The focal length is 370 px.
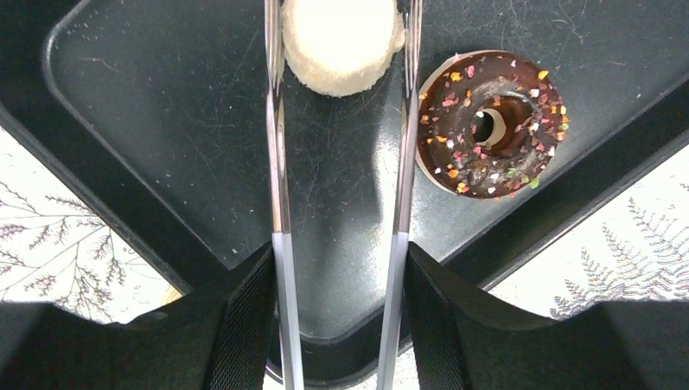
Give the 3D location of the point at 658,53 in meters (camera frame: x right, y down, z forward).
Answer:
(0.159, -0.072, 0.185)

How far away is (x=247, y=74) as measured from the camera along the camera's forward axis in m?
0.179

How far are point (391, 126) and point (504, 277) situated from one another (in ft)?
0.310

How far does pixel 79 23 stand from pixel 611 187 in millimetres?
262

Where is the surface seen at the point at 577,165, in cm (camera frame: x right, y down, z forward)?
(12.4, -1.6, 19.5)

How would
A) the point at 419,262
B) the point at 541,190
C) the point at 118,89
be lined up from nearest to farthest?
the point at 419,262 → the point at 118,89 → the point at 541,190

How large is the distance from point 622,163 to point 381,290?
0.140 metres

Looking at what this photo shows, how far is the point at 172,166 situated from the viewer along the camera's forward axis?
0.616ft

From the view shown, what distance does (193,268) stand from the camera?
0.186 m

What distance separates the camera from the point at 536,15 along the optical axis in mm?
179

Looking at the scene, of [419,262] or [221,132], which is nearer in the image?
[419,262]

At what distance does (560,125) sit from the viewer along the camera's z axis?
6.38 inches

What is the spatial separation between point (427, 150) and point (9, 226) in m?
0.214

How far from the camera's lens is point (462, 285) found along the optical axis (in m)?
0.096

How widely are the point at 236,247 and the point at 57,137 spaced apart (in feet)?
0.313

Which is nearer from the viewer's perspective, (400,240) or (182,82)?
(400,240)

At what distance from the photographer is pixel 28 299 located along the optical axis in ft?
0.661

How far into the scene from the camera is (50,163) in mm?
161

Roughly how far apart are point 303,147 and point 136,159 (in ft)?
0.276

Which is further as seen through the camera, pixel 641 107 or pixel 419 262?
pixel 641 107

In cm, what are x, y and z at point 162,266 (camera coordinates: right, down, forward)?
(-8.6, 3.4, 17.5)

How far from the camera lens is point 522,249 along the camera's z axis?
18.5cm

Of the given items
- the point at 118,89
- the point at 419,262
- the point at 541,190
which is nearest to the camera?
the point at 419,262
